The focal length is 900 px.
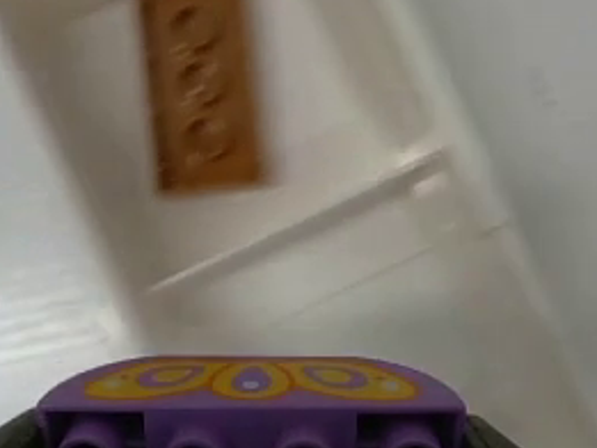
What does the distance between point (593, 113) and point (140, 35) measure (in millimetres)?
139

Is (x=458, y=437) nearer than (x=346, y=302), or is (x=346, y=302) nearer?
(x=458, y=437)

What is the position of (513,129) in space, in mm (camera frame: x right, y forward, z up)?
(66, 282, 29)

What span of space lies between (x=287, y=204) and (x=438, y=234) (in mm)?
47

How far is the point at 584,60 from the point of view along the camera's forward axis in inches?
11.22

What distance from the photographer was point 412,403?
126mm

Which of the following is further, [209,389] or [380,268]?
[380,268]

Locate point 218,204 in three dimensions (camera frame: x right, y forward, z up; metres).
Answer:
(-0.024, 0.271, 0.005)

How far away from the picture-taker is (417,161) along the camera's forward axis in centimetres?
27.5

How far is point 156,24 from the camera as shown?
263 mm

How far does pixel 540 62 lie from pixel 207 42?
0.10m

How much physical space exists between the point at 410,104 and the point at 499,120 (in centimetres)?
2.9

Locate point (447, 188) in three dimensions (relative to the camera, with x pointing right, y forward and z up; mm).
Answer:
(45, 275, 10)

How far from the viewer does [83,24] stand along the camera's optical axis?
0.27 metres

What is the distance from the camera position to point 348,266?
272mm

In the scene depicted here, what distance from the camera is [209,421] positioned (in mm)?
123

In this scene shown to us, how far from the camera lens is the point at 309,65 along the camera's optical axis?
27.7 cm

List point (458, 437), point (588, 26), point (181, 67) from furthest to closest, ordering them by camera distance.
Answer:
point (588, 26) → point (181, 67) → point (458, 437)

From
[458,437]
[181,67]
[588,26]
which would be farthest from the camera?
[588,26]

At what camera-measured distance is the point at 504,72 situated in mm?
283

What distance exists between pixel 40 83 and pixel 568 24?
16.2cm

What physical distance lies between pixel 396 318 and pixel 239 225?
2.18 inches

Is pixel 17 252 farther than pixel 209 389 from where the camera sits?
Yes
